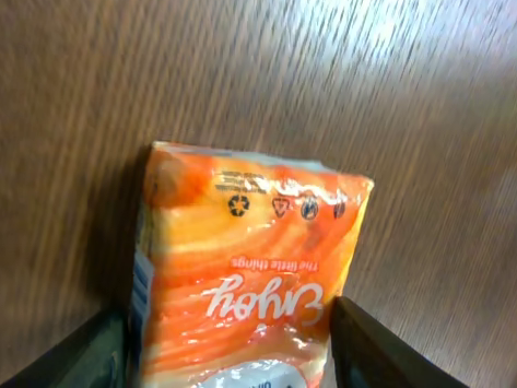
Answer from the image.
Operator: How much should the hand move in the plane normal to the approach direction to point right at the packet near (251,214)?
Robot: 0.5 centimeters right, 3.4 centimeters up
